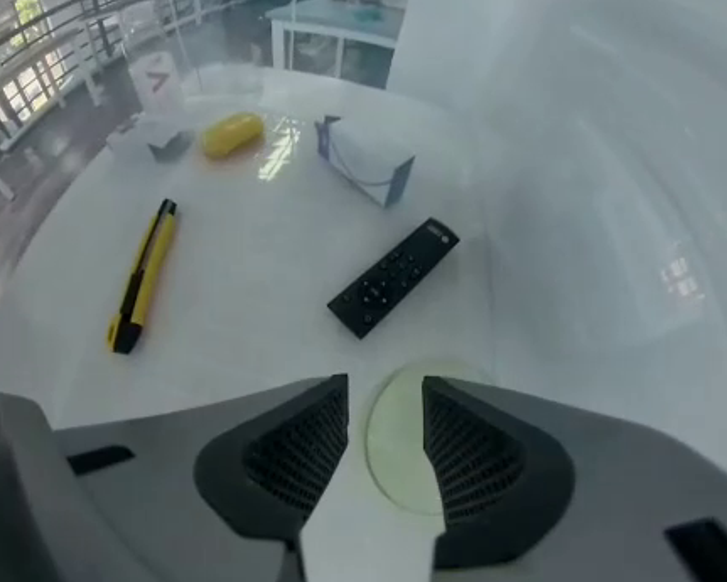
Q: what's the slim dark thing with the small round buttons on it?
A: a remote control
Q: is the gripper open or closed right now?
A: open
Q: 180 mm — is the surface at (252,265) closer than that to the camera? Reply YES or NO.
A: NO
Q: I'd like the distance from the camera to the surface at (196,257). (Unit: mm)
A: 249
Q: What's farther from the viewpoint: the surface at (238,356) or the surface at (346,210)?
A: surface at (346,210)
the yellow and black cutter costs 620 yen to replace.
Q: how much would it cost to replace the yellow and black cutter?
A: it would cost 620 yen to replace.
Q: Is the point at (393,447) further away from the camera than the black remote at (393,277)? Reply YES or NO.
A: NO
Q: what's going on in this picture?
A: a gripper is held over a white table with a few items on it, including a remote, a cutter, a small box, a yellow object and a pale round disc.
